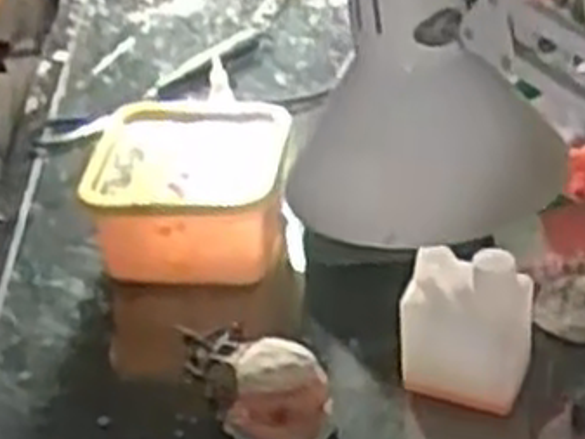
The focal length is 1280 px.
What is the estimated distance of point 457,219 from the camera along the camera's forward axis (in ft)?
2.172

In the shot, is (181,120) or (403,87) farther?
(181,120)

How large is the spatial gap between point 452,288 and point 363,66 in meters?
0.327

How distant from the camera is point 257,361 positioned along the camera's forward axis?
0.960m

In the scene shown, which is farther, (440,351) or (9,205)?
(9,205)

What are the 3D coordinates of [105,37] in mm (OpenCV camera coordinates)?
(-219, -213, 1493)

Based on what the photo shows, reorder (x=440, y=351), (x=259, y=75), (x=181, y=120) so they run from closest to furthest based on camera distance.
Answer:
(x=440, y=351)
(x=181, y=120)
(x=259, y=75)

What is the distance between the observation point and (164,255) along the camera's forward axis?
3.606 ft

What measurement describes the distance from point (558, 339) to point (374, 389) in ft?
0.534

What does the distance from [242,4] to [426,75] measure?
87.8cm

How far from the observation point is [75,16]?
152.0 cm

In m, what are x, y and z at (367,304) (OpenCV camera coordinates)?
(0.066, 0.075, 1.141)

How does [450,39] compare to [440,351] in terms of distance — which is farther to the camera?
[440,351]

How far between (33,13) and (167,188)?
1120 millimetres

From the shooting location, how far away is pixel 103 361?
105.8 cm

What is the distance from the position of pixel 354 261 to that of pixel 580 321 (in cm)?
20.4

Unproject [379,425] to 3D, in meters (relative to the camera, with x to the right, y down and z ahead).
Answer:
(0.065, 0.155, 0.970)

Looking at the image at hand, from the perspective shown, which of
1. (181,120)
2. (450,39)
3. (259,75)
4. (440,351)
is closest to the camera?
(450,39)

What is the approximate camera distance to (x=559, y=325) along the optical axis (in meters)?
1.044

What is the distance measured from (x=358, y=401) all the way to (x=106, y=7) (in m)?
0.711

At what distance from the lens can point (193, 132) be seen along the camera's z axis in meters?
1.183

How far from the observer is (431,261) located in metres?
0.940

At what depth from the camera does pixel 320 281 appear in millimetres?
1150
